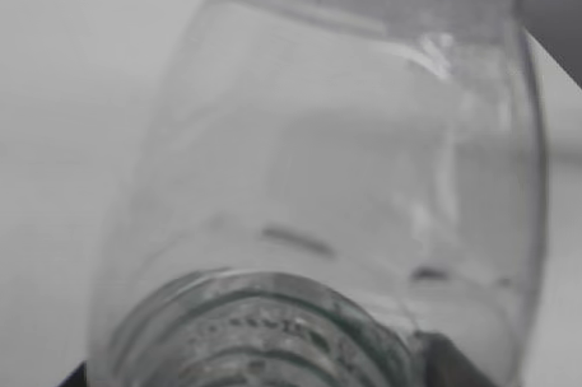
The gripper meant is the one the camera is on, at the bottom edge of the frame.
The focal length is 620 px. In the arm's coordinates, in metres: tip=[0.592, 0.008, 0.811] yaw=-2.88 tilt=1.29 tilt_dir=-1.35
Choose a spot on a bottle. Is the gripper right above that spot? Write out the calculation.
Bottle: at (361, 166)
Where the gripper would land: below the image
Error right in the image ≈ 0.062 m
Error up in the image ≈ 0.199 m
Image right, in the arm's axes = (cos(yaw), sin(yaw)) = (cos(-2.88), sin(-2.88)) = (-0.966, -0.259)
Image up, in the arm's axes = (-sin(yaw), cos(yaw)) = (0.259, -0.966)
Move = error right × image right + error up × image up = 0.062 × (-0.966, -0.259) + 0.199 × (0.259, -0.966) = (-0.008, -0.208) m
Target = tip + move = (0.592, 0.008) + (-0.008, -0.208) = (0.584, -0.200) m
Distance to move = √((-0.008)² + (-0.208)²) = 0.208 m
Lined up (within 0.02 m)? 0.208 ≥ 0.02, so no
